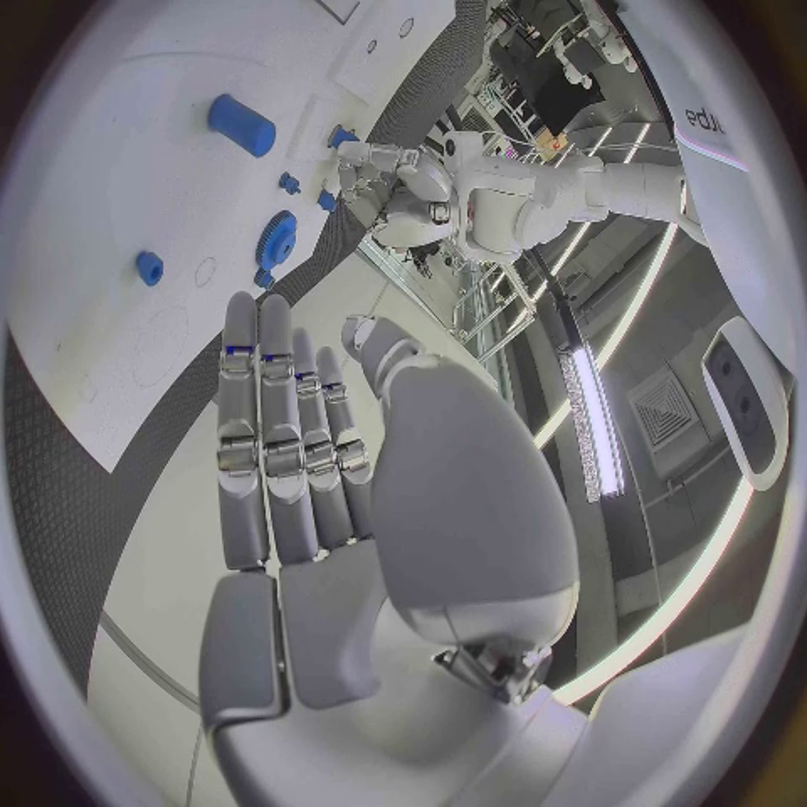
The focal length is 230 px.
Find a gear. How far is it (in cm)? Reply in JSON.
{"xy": [276, 237], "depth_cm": 20.6}
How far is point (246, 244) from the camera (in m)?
0.176
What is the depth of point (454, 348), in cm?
152.2
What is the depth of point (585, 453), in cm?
51.0
